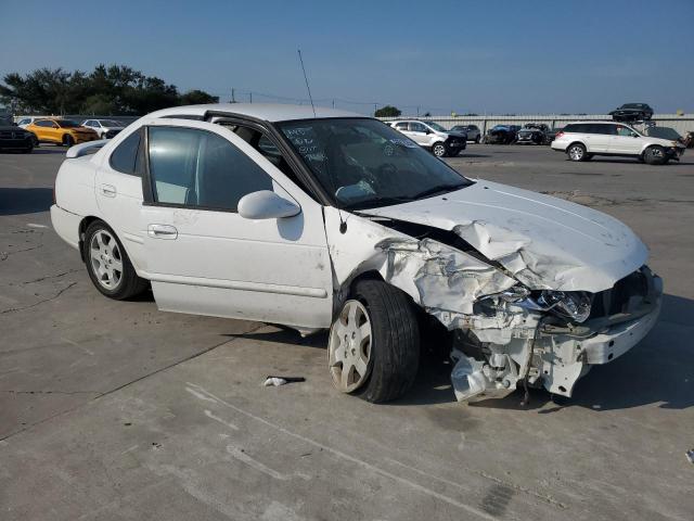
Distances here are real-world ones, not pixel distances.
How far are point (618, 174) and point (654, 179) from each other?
186 cm

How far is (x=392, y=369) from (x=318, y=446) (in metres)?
0.58

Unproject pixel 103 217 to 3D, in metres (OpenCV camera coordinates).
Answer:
(-2.00, -0.35, 5.09)

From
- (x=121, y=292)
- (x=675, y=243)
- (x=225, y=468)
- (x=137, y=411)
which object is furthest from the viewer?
(x=675, y=243)

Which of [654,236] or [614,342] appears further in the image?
[654,236]

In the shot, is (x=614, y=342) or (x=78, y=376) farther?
(x=78, y=376)

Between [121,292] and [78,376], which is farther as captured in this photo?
[121,292]

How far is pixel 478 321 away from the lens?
3.28m

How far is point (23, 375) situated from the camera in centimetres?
403

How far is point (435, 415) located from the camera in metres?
3.49

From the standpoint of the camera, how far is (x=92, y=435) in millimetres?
3285

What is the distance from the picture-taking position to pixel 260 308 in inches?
159

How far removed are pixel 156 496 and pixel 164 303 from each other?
6.17 ft

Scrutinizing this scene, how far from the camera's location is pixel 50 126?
105 feet

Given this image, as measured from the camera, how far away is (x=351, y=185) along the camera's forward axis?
3992 mm

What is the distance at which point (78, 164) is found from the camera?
18.4 ft

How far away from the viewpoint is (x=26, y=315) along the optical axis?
5.17 metres

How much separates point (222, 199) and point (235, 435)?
161cm

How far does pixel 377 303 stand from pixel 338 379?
1.97 feet

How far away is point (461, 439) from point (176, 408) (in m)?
1.62

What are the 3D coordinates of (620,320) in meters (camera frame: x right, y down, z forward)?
(1.50, 0.33, 3.40)

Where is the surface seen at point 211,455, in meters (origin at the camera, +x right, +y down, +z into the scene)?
(-0.68, 0.98, 3.10)

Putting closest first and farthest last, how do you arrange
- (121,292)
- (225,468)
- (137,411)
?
(225,468), (137,411), (121,292)
